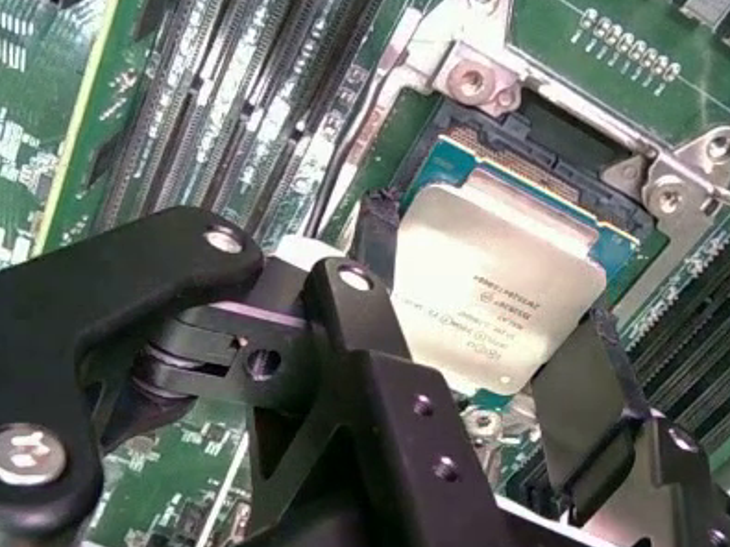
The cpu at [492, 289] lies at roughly 5.9 inches from the camera.
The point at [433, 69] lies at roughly 5.5 inches from the camera.
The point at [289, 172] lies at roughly 6.0 inches from the camera.
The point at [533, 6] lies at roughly 5.3 inches from the camera.
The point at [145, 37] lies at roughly 5.2 inches from the camera.
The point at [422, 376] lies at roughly 3.6 inches from the camera.
